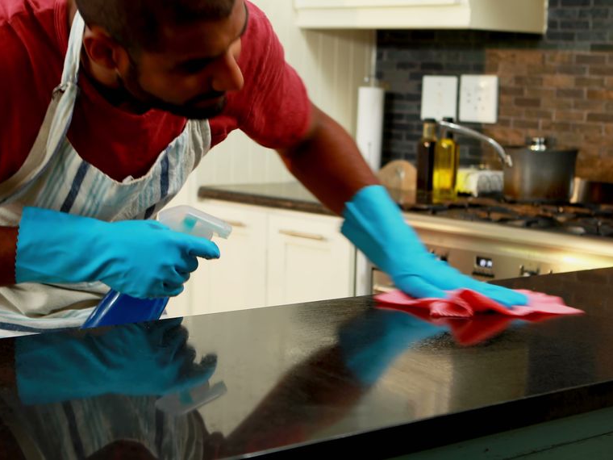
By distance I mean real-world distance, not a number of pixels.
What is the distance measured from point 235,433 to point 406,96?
9.99ft

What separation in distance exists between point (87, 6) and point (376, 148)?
253cm

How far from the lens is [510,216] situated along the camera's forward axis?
2.74 meters

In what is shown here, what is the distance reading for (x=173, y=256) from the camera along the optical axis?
4.37 ft

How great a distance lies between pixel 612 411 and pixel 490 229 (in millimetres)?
1644

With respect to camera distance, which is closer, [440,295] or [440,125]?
[440,295]

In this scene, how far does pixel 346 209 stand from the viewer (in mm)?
1702

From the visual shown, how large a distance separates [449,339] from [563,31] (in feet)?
7.67

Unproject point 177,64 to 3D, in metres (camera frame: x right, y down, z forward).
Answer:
(-0.16, -0.20, 1.23)

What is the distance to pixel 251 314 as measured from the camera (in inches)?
50.8

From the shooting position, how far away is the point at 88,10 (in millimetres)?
1246

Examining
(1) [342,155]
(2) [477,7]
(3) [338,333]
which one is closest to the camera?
(3) [338,333]

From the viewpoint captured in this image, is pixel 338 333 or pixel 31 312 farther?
pixel 31 312

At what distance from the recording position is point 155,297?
1389 mm

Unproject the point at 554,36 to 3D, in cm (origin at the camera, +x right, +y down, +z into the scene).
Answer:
(81, -63, 332)

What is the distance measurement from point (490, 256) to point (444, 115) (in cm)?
105

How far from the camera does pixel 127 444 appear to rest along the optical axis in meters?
0.81

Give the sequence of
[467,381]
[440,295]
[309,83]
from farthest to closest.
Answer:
[309,83]
[440,295]
[467,381]

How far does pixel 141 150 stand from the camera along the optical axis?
61.3 inches

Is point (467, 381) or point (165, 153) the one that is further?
point (165, 153)

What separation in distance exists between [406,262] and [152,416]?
0.73 meters

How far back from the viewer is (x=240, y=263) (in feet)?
11.0

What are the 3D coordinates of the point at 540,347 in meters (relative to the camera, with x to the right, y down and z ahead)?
(0.27, 0.13, 1.16)
